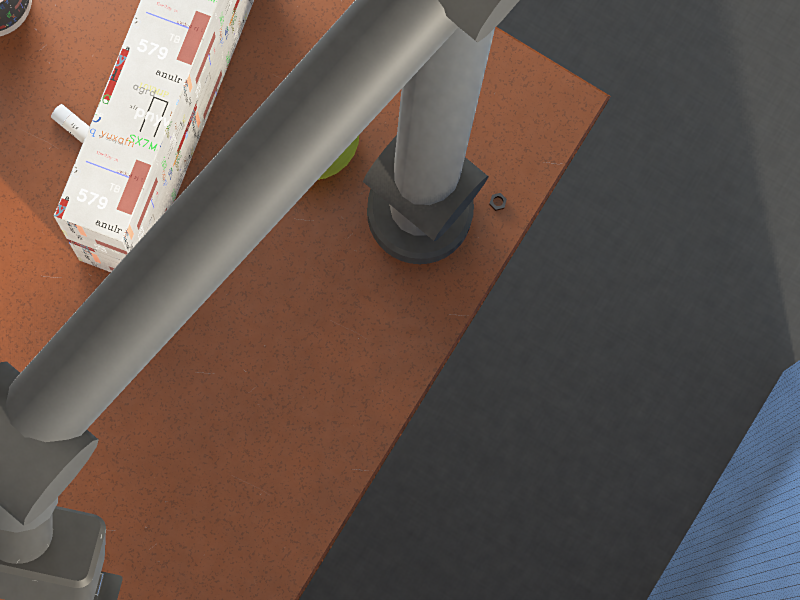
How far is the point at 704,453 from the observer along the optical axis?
9.002 feet

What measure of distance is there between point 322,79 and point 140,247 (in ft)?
0.50

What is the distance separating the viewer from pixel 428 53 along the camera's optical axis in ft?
4.44

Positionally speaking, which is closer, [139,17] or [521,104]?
[139,17]

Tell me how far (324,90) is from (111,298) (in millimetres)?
180

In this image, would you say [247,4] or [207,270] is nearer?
[207,270]

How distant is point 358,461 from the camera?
206.9cm

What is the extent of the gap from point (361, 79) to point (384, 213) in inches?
28.17

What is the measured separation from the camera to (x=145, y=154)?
1.90 metres

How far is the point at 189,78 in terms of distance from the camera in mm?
1922

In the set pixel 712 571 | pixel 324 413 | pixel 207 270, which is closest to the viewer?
pixel 207 270

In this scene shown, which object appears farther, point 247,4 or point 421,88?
point 247,4

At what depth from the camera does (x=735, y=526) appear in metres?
2.33

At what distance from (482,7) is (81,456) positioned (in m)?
0.38

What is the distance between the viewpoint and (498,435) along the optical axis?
2.74m

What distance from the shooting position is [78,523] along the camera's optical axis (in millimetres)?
1613

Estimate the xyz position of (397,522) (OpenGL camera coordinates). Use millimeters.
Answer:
(-3, -239, -2723)

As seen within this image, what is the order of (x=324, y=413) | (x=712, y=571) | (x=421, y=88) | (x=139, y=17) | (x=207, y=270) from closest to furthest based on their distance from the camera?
(x=207, y=270)
(x=421, y=88)
(x=139, y=17)
(x=324, y=413)
(x=712, y=571)

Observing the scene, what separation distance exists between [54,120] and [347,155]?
25.1 cm

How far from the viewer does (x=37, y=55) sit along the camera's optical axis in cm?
211.4

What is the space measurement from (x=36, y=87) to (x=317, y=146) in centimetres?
78.7

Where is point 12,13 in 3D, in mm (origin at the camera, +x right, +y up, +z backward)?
(-317, 235, -2075)

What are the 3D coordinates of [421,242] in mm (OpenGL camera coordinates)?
(18, 47, -2063)
